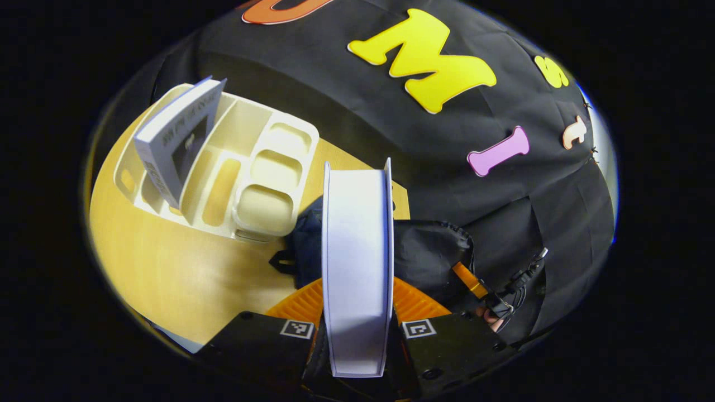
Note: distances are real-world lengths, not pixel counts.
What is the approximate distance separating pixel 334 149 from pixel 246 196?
42.7 centimetres

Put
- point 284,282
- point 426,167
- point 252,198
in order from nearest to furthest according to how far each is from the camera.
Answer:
point 252,198, point 284,282, point 426,167

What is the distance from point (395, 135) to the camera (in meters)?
0.525

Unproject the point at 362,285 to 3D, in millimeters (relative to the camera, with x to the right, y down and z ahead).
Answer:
(3, 57, 97)

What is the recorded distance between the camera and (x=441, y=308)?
8.2 cm

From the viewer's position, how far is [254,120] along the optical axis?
24.7 cm

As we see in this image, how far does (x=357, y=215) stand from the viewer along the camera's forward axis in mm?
111

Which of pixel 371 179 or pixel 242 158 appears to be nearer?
pixel 371 179

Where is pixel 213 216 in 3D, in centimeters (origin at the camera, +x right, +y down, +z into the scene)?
(-28.9, 3.0, 27.0)

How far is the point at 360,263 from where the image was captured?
102 millimetres

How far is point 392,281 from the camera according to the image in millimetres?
95

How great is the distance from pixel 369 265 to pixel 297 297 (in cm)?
5.7

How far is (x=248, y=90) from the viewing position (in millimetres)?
335

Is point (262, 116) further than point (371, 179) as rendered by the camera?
Yes

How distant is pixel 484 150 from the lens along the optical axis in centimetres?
47.7

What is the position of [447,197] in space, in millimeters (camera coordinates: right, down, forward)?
(409, -28, 733)

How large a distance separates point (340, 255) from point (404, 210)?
649 mm

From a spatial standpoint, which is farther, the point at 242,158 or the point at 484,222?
the point at 484,222

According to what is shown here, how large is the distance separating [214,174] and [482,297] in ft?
2.085

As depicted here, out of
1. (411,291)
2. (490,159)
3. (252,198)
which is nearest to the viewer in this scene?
(411,291)

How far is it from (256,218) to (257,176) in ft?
0.224

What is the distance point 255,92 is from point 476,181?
0.889 m

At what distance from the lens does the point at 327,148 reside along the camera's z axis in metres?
0.558
